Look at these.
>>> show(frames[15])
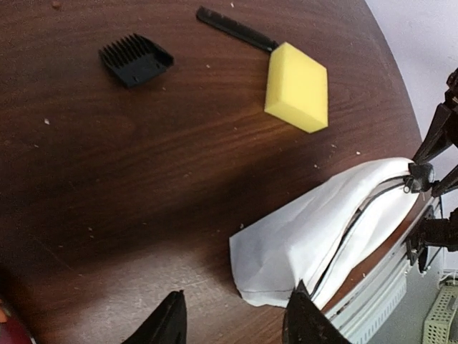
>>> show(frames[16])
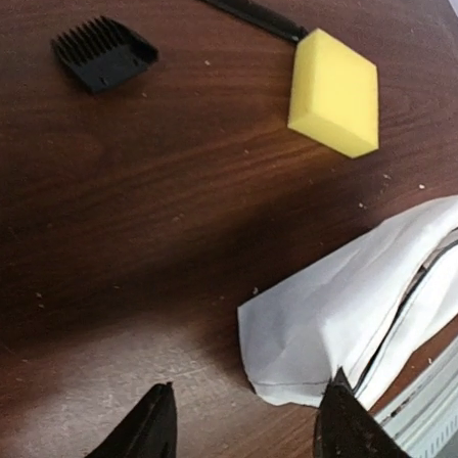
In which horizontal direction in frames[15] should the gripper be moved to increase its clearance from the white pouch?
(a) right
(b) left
b
